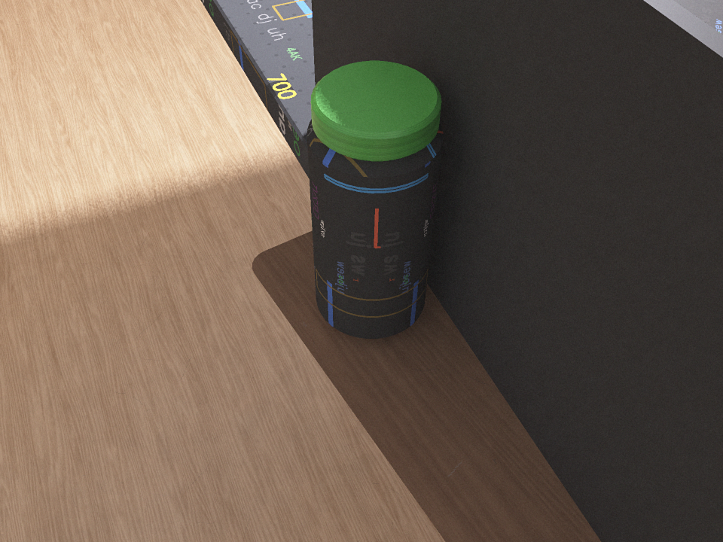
As the crow flies, the jar at column 373, row 194 to point column 151, row 383 is 121.2 cm.
Point column 483, row 278 appears at a camera distance of 36.1 cm.
From the camera's viewpoint, the farther of point column 550, row 246 and point column 151, row 383 is point column 151, row 383.
The jar at column 373, row 194 appears at a camera distance of 32.1 cm.
Depth comparison of point column 690, row 71 and point column 527, row 422: the farther is point column 527, row 422.
Between point column 513, row 141 and point column 307, row 33, the one lying at greater depth is point column 307, row 33.
